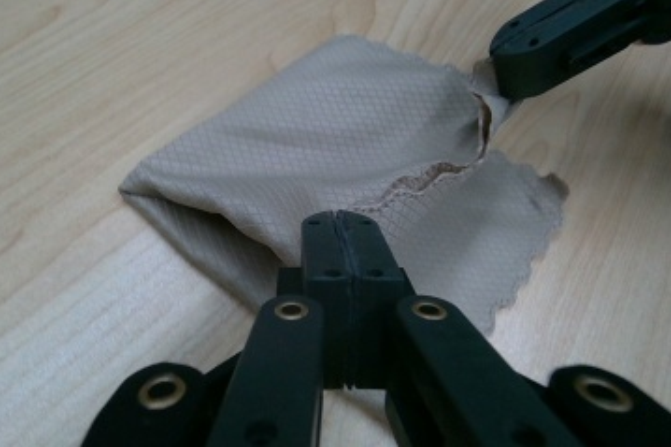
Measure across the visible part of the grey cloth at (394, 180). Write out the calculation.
Real size: about 17.2 cm
Opposite edges: (154, 155), (561, 198)
Size in the image = sqrt((561 - 154)^2 + (198 - 155)^2) = 409 px
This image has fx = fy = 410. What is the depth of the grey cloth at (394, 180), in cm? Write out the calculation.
Depth = focal length * real size / size in the image = 410 * 17.2 / 409 = 17.2 cm
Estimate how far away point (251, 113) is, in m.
0.167
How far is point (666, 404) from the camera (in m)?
0.138
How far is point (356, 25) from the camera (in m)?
0.222
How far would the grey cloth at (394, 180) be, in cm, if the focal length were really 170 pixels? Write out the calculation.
Depth = focal length * real size / size in the image = 170 * 17.2 / 409 = 7.1 cm
